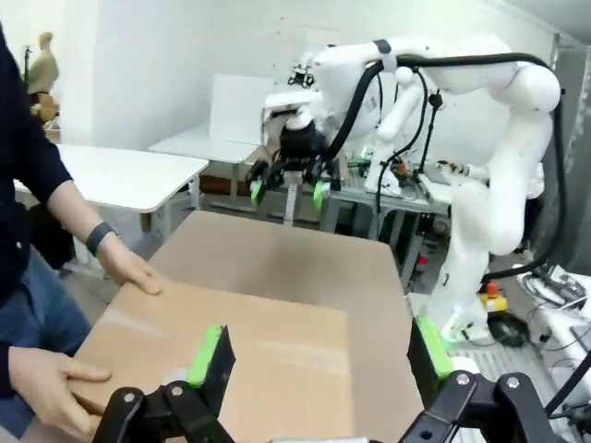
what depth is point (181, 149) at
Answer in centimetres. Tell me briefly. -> 188 centimetres.
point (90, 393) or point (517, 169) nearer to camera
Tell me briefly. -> That's point (90, 393).
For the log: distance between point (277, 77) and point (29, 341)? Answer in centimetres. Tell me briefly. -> Best guess: 293 centimetres.
